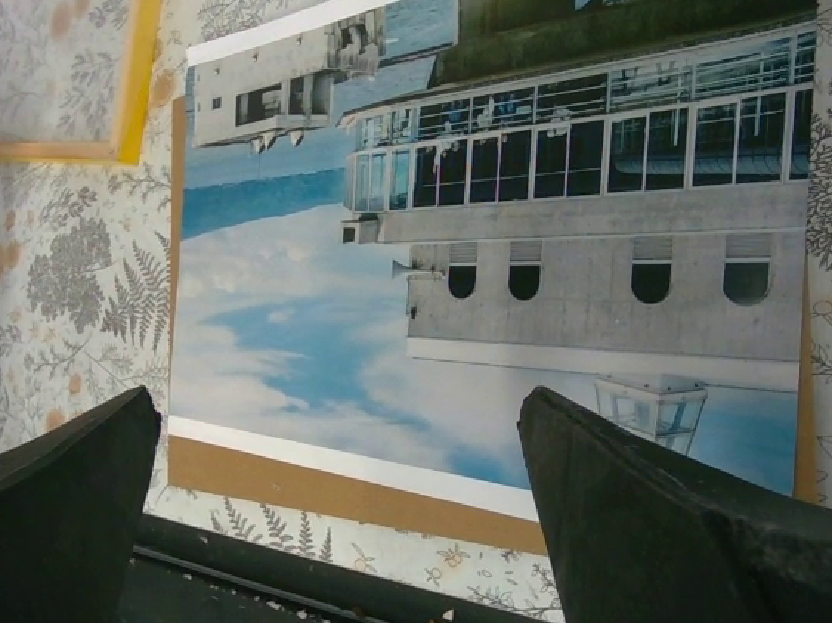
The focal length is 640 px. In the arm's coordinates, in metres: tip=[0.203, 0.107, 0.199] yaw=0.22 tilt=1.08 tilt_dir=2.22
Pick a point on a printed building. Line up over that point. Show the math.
Printed building: at (588, 186)
Going straight down, the gripper lands at: (595, 377)
Gap right in the image ≈ 0.000 m
Gap up in the image ≈ 0.090 m
Image right, in the arm's axes = (cos(yaw), sin(yaw)) = (cos(0.22), sin(0.22)) = (0.976, 0.218)
Image up, in the arm's axes = (-sin(yaw), cos(yaw)) = (-0.218, 0.976)
Move = gap right × image right + gap up × image up = 0.000 × (0.976, 0.218) + 0.090 × (-0.218, 0.976) = (-0.020, 0.088) m
Target = tip + move = (0.203, 0.107) + (-0.020, 0.088) = (0.183, 0.195) m
Distance to move = √((-0.020)² + 0.088²) = 0.090 m
Already lined up (within 0.02 m)? 0.090 ≥ 0.02, so no
